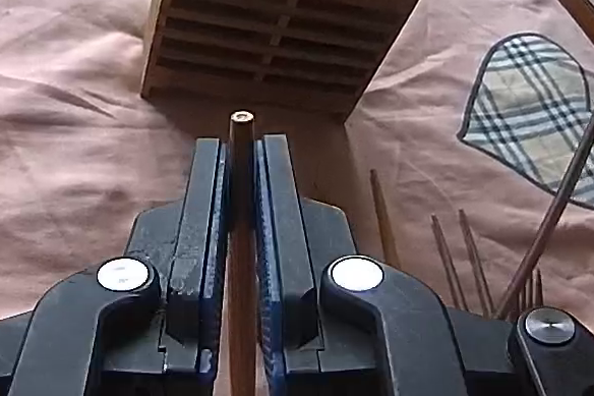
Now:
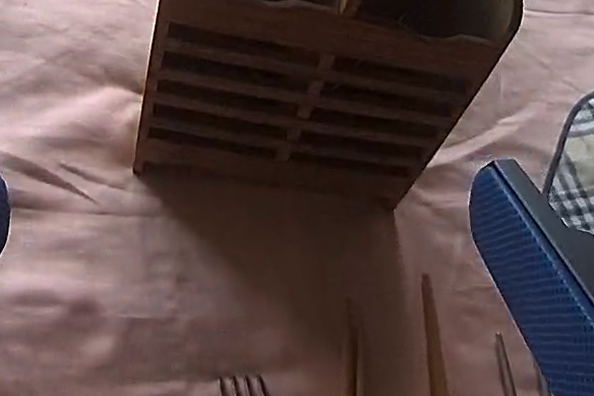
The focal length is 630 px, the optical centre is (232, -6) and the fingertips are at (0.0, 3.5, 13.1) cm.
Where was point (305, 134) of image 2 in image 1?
[275, 59]
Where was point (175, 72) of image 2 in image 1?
[180, 11]
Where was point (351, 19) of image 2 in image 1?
out of view
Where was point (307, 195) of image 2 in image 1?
[276, 110]
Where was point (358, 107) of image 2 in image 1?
[315, 36]
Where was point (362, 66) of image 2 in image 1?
[319, 4]
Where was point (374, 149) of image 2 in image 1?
[328, 70]
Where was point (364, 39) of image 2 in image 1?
out of view
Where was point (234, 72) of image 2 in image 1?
[224, 10]
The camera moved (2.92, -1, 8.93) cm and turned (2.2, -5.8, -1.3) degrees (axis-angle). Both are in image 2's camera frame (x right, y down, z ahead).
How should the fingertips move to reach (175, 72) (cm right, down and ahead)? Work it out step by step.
Match in image 1: (180, 11)
Lens distortion: small
Without the rotation = (180, 11) rotated by (-2.2, 5.8, 1.3) degrees = (243, 35)
Parallax in x = 243 − 175 = 68 px
Pixels from centre = 243 − 232 = 11 px
Depth = (focal length × move right − pixels from centre × move ahead) / parallax = (630 × 2.92 − 11 × 8.93) / 68 = (1839.6 − 98.23) / 68 = 1741.37 / 68 = 25.6 cm
Right of the camera = (x − centre x) × depth / focal length = (175 − 232) × 25.6 / 630 = -2.3 cm
Down from the camera = (y − centre y) × depth / focal length = (72 − (-6)) × 25.6 / 630 = 3.2 cm
Offset = (right, down, depth) − fingertips = (-2.3, 3.2, 25.6) − (0.0, 3.5, 13.1) = (-2.3, -0.3, 12.5) cm
Between the fingers? no
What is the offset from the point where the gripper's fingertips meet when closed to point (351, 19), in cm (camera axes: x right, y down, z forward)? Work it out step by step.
Match in image 1: out of view, so can't triangulate
Depth ≈ 24.0 cm
Right of the camera = (x − centre x) × depth / focal length = (351 − 232) × 24.0 / 630 = 4.5 cm
Down from the camera = (y − centre y) × depth / focal length = (19 − (-6)) × 24.0 / 630 = 1.0 cm
Offset = (right, down, depth) − fingertips = (4.5, 1.0, 24.0) − (0.0, 3.5, 13.1) = (4.5, -2.5, 10.9) cm
Between the fingers? no
